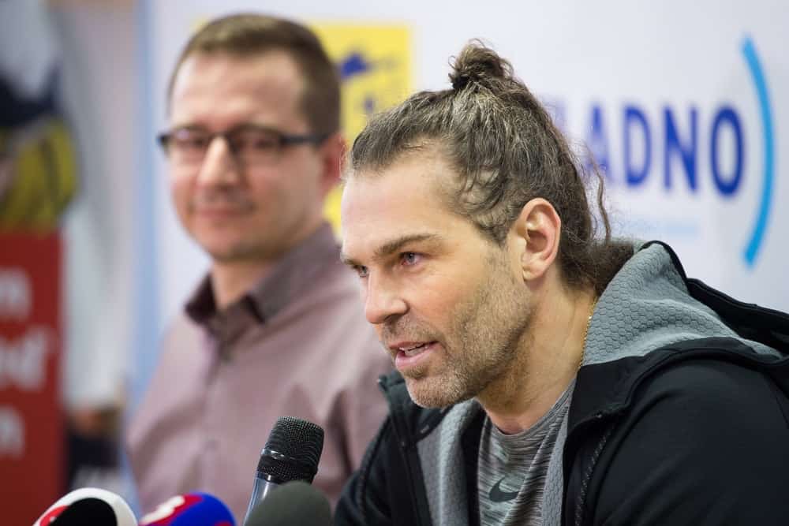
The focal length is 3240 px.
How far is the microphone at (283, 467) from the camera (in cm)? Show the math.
Edge pixels: (319, 425), (244, 525)
Actual span parallel to the image plane ≈ 11.8 cm
Apparent span = √((319 − 244)² + (525 − 425)²) = 125 px
Distance = focal length × actual span ÷ apparent span = 3240 × 11.8 ÷ 125 = 305.9 cm
